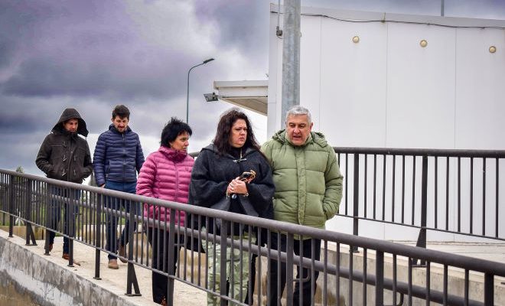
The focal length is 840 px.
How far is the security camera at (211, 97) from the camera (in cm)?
1964.1
